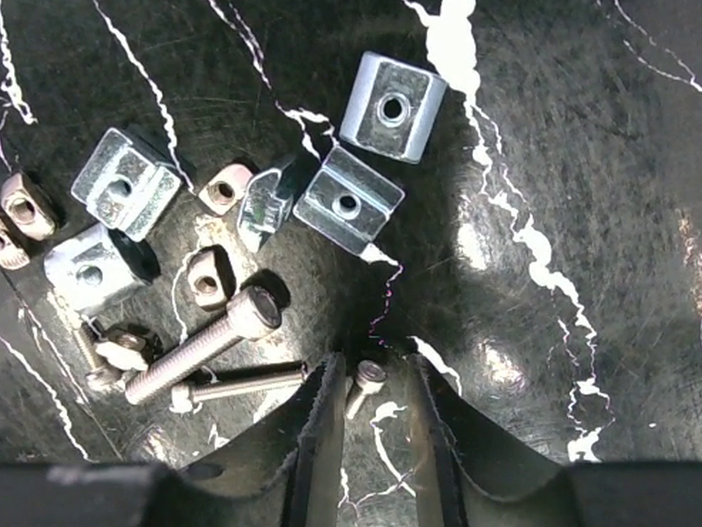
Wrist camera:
Prompt: Would you say pixel (355, 40) sits under 50 mm away from the camera?
[A] Yes
[B] No
Response: B

Prompt: Give me the range from the camera to pixel (318, 292).
[A] 256 mm
[B] 451 mm
[C] 145 mm
[D] 796 mm
Response: C

Prompt: What is the true 3D distance from pixel (304, 457) to pixel (191, 24)?
[A] 11 mm
[B] 23 mm
[C] 47 mm
[D] 96 mm
Response: D

Prompt: Hey, which is nearer the camera, pixel (168, 241) or pixel (304, 457)?
[A] pixel (168, 241)
[B] pixel (304, 457)
Response: B

Prompt: How far does the camera sit from pixel (150, 400)?
[A] 157 mm
[B] 324 mm
Response: A

